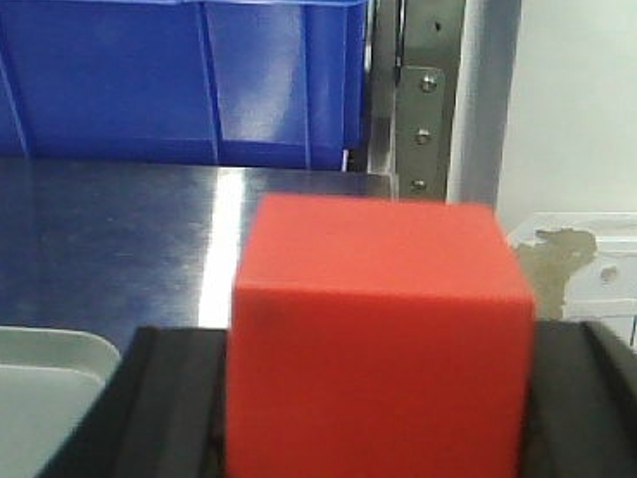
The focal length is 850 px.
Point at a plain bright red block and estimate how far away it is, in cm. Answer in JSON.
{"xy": [380, 330], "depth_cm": 9.2}
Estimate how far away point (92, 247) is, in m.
0.499
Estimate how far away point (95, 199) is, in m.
0.548
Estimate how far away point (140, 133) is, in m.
0.583
